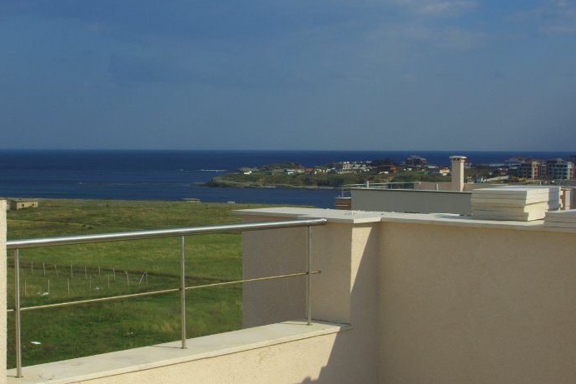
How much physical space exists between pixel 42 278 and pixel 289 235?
12.0m

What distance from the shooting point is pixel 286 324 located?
173 inches

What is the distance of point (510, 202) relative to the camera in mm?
4108

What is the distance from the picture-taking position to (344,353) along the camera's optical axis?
4433 mm

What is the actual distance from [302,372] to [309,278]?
22.0 inches

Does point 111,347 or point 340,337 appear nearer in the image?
point 340,337

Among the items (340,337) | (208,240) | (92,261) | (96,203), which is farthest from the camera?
(96,203)

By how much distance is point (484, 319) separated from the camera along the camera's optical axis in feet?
13.6

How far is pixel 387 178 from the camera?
40423mm

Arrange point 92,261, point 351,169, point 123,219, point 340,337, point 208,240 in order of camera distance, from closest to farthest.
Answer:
point 340,337, point 92,261, point 208,240, point 123,219, point 351,169

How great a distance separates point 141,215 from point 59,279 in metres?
19.0

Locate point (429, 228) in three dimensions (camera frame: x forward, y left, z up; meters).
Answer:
(4.35, -0.85, -0.22)

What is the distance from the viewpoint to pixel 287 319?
16.6ft

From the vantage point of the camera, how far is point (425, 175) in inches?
1299

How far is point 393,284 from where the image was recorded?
457 cm

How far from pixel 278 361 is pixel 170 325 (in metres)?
8.01

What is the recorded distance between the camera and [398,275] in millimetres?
4535

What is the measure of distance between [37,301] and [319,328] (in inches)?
401

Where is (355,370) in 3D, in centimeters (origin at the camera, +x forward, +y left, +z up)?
(450, -42, -110)

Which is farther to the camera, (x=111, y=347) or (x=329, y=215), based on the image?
(x=111, y=347)

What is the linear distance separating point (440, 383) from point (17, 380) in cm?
245

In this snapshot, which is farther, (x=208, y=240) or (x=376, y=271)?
(x=208, y=240)

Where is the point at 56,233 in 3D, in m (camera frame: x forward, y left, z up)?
(27.21, 8.70, -1.56)
